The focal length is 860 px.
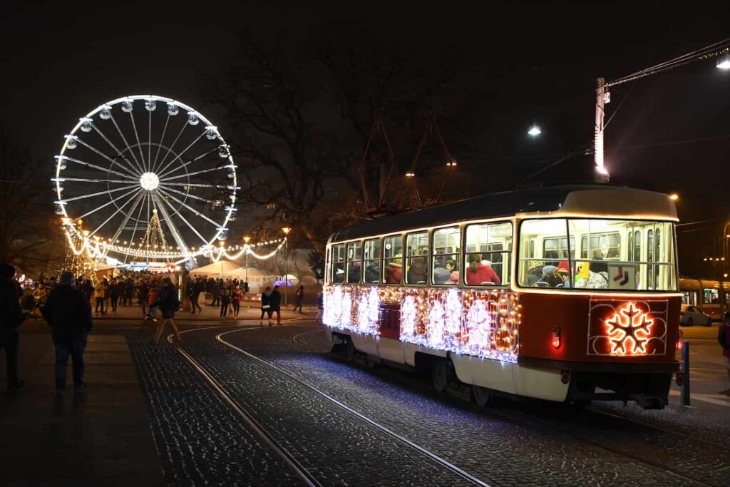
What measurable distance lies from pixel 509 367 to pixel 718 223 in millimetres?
54528

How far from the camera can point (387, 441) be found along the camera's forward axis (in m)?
9.77

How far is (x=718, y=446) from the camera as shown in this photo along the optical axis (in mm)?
9977

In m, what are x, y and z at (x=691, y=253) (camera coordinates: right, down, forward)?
(26.16, 0.80, 68.69)

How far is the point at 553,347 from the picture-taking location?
1073cm

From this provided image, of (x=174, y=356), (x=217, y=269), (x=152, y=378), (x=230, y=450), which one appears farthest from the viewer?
(x=217, y=269)

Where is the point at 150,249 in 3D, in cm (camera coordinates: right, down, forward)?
(-1588, 42, 6362)

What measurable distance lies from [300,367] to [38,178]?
36.4 meters

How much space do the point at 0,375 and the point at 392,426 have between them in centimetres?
776

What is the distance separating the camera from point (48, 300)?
1270cm

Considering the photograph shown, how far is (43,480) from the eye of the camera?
24.2 ft

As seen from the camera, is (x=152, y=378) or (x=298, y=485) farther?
(x=152, y=378)

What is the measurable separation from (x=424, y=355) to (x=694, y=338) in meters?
24.7

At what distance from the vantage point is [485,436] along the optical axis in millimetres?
10234

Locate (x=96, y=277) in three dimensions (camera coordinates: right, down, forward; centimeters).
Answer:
(-1447, 184, 4625)

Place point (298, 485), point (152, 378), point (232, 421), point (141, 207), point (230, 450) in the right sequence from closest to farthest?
1. point (298, 485)
2. point (230, 450)
3. point (232, 421)
4. point (152, 378)
5. point (141, 207)

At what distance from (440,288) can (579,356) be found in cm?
323

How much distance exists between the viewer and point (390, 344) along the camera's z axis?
1577 centimetres

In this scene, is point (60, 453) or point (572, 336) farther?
point (572, 336)

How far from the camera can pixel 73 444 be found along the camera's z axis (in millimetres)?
9062

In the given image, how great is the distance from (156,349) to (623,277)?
13653 millimetres

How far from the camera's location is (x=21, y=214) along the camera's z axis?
49625 mm

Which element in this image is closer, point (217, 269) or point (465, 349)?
point (465, 349)
